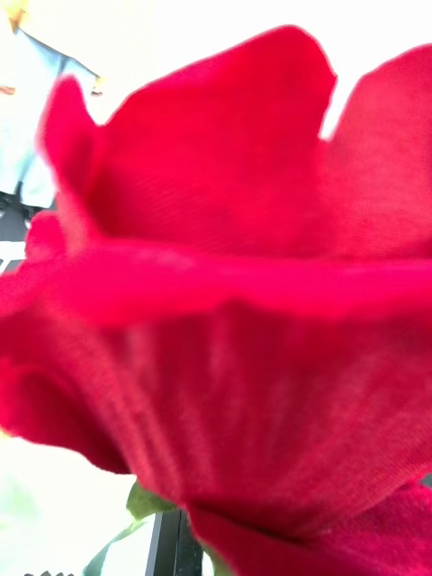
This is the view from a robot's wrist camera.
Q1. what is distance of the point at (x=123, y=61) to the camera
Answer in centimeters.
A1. Maybe 146.3 centimeters.

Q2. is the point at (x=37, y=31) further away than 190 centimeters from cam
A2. no

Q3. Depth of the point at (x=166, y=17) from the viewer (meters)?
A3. The point at (x=166, y=17) sits about 1.583 meters away.

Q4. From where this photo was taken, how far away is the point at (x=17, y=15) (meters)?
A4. It's roughly 1.256 meters from the lens.

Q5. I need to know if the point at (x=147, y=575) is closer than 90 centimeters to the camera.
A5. yes

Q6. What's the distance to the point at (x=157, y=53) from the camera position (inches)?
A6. It's about 65.9 inches away.

